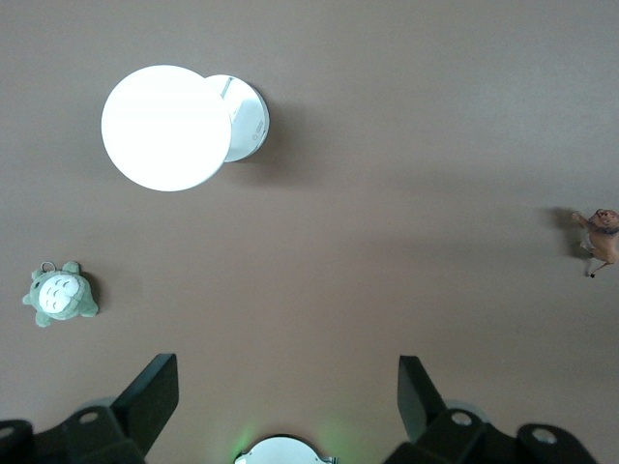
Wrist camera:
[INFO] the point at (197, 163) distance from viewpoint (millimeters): 350
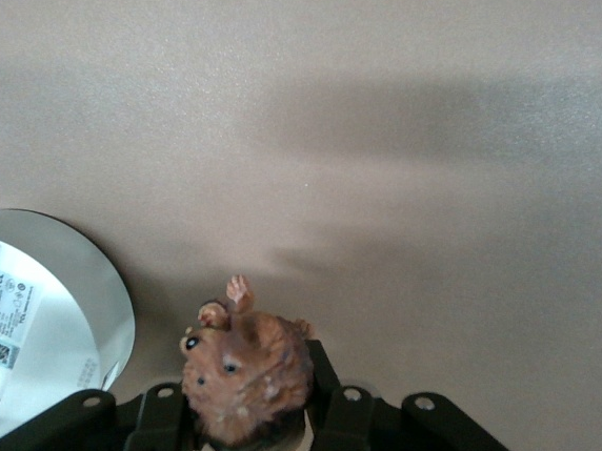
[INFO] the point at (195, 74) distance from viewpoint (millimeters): 180
